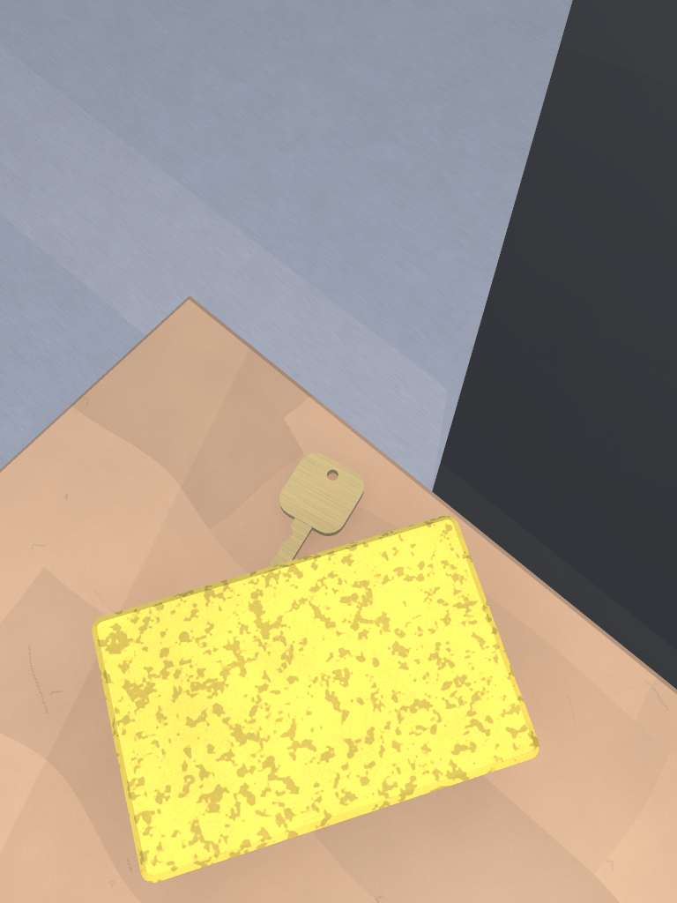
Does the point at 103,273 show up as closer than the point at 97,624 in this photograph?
No

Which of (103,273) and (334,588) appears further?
(103,273)

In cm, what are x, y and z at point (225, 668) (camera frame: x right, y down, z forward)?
(-3.3, 6.2, 25.8)

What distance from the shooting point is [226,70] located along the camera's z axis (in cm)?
156.0

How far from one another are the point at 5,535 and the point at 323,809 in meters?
0.146

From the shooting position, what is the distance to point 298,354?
4.447 feet

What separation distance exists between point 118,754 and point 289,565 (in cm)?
7.1

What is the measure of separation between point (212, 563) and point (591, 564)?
81.9 centimetres

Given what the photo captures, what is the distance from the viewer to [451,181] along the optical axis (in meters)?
1.472

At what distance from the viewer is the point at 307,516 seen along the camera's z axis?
1.010 feet

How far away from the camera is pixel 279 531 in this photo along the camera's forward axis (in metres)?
0.310

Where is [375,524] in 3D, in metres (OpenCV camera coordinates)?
(0.013, 0.025, 0.310)

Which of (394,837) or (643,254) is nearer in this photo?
(394,837)

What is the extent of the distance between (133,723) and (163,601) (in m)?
0.035

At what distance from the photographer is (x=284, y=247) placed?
1.426 meters

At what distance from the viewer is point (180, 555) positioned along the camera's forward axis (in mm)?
307

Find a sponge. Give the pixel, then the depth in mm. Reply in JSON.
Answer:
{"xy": [307, 696], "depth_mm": 255}

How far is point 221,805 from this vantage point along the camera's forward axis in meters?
0.244
